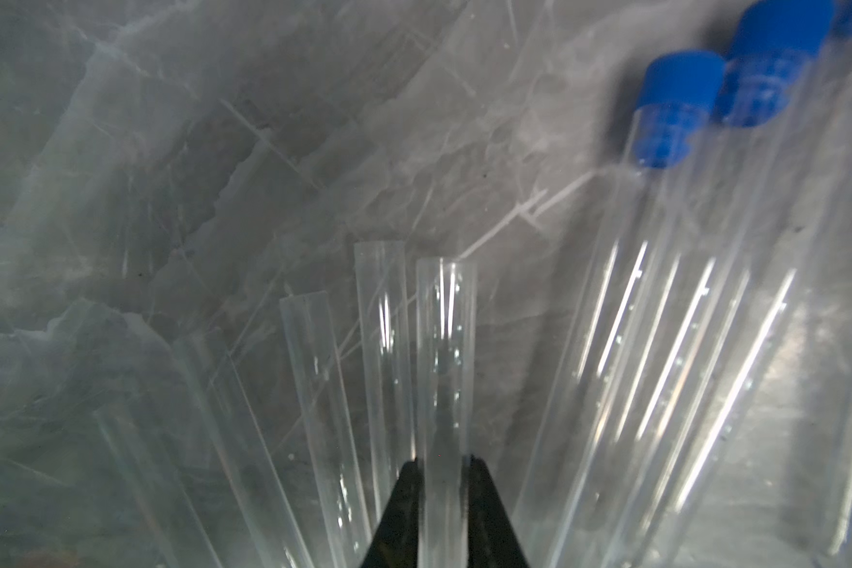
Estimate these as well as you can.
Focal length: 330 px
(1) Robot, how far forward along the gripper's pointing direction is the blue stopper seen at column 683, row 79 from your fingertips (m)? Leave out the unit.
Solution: 0.020
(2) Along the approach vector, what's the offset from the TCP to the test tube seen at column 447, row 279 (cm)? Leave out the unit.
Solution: 3.0
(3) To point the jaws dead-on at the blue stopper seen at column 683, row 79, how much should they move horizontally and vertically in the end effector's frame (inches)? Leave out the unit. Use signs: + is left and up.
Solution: (-1.9, 3.7)
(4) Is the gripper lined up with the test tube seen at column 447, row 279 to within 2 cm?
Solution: Nope
